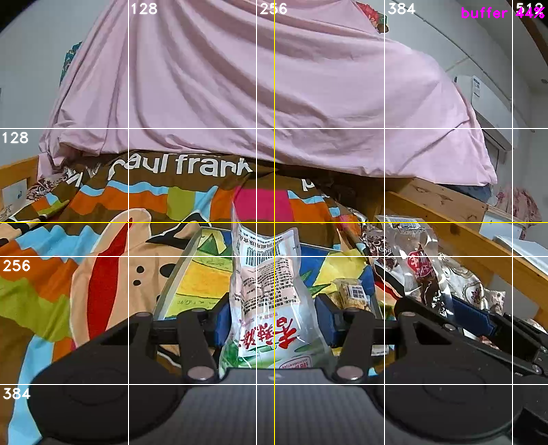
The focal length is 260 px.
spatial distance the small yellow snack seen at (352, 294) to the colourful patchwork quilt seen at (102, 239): 454 millimetres
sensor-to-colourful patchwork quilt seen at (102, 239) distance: 395 millimetres
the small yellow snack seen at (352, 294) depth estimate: 385 millimetres
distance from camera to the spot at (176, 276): 408 millimetres
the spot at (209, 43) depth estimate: 588 millimetres
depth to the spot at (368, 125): 628 millimetres
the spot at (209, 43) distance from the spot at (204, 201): 519 millimetres
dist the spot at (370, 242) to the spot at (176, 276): 466 millimetres
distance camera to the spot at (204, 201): 534 millimetres
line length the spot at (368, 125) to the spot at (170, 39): 701 millimetres
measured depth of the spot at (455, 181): 626 millimetres
